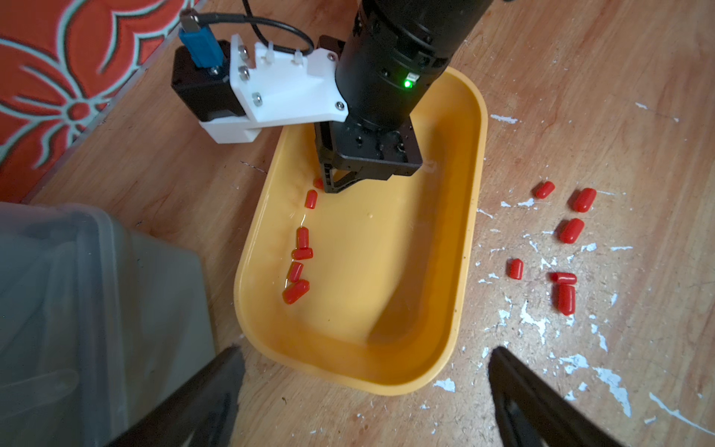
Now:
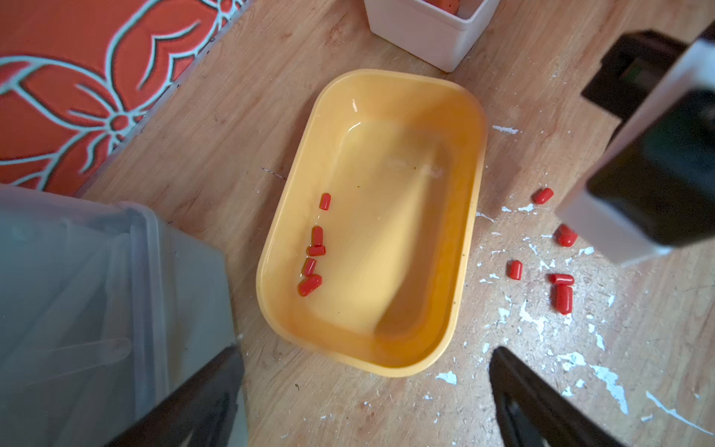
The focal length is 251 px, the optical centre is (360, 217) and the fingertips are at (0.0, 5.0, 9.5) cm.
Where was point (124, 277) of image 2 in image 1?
[68, 294]
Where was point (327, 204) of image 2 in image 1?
[313, 202]
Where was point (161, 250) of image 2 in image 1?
[117, 260]
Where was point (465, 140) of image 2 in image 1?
[463, 130]
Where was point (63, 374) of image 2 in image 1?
out of view
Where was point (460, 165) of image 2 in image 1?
[457, 158]
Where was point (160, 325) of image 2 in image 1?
[117, 349]
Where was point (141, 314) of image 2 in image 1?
[92, 339]
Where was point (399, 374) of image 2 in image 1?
[396, 392]
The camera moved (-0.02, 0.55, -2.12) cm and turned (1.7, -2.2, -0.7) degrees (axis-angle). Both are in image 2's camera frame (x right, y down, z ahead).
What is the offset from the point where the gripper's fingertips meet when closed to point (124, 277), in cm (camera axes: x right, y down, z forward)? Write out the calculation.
Same point in image 1: (68, 294)
Lens distortion: small
Without the rotation = (68, 294) rotated by (-1.7, 2.2, 0.7) degrees = (86, 295)
Parallax in x = 86 - 124 = -38 px
Pixels from centre = 86 - 360 = -274 px
Depth = (focal length * move right - pixels from centre * move ahead) / parallax = (251 * (-0.02) - (-274) * (-2.12)) / (-38) = (-5.02 - 580.88) / (-38) = -585.9 / (-38) = 15.4 cm
Right of the camera ~ -14.6 cm
Down from the camera ~ 3.5 cm
Offset = (right, down, depth) - fingertips = (-14.6, 3.5, 15.4) - (0.0, 5.0, 9.5) = (-14.6, -1.5, 5.9) cm
Between the fingers? no
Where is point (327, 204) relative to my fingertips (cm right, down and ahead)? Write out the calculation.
Same point in image 1: (313, 202)
Lens distortion: small
Without the rotation = (313, 202) rotated by (-1.7, 2.2, 0.7) degrees = (323, 209)
Parallax in y = 209 - 204 = 5 px, too small to triangulate
Depth by eye ~ 28.6 cm
Right of the camera ~ -3.7 cm
Down from the camera ~ -1.3 cm
Offset = (right, down, depth) - fingertips = (-3.7, -1.3, 28.6) - (0.0, 5.0, 9.5) = (-3.7, -6.3, 19.1) cm
Between the fingers? no
